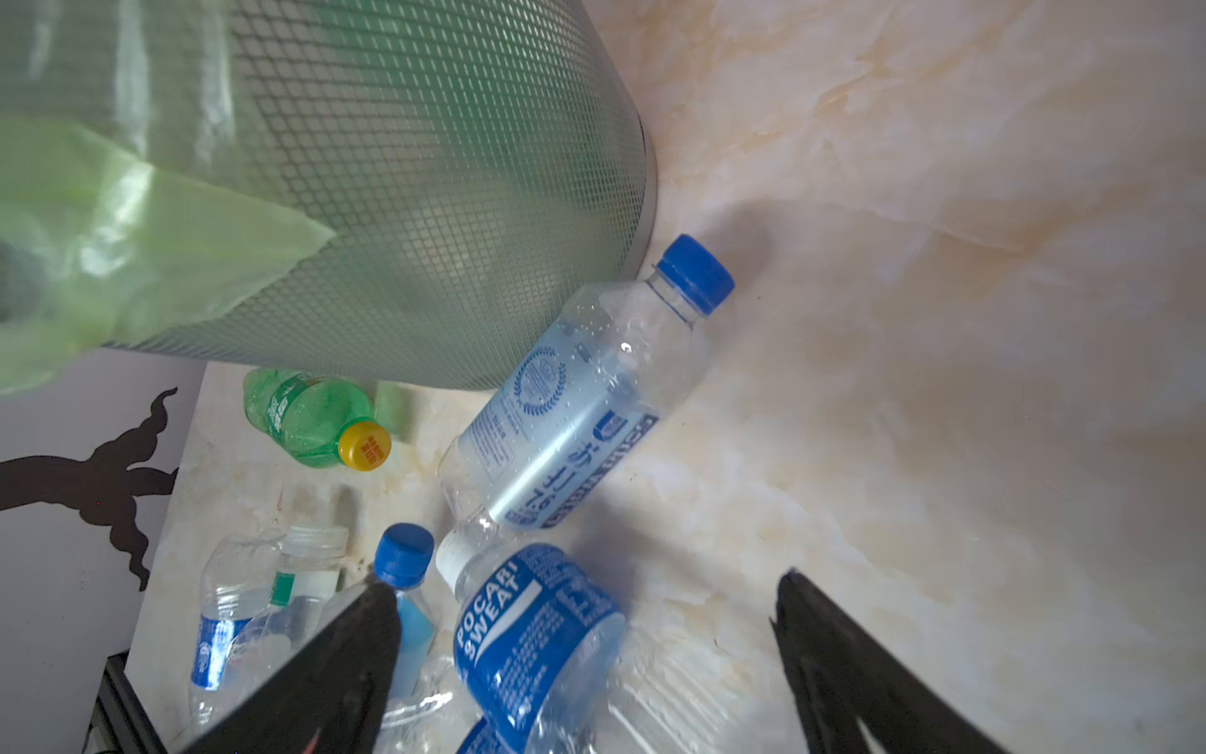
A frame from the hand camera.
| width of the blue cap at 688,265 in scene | 19 mm |
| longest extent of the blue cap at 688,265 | 31 mm |
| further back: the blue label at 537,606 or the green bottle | the green bottle |
